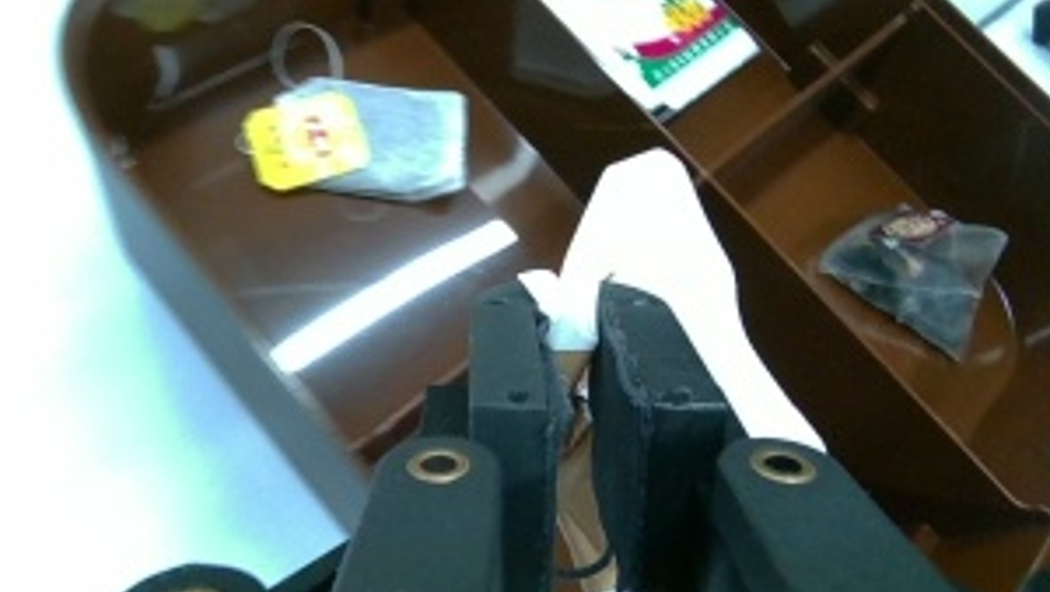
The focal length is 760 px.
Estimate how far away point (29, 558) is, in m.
0.176
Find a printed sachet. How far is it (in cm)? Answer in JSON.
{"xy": [642, 19], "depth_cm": 28.3}
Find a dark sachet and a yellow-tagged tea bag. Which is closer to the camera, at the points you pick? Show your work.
Dark sachet: at (915, 267), depth ≈ 25.2 cm
Yellow-tagged tea bag: at (358, 138), depth ≈ 22.9 cm
Comparison: 22.9 < 25.2
Closer: yellow-tagged tea bag
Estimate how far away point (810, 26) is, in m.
0.291
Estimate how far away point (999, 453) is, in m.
0.231
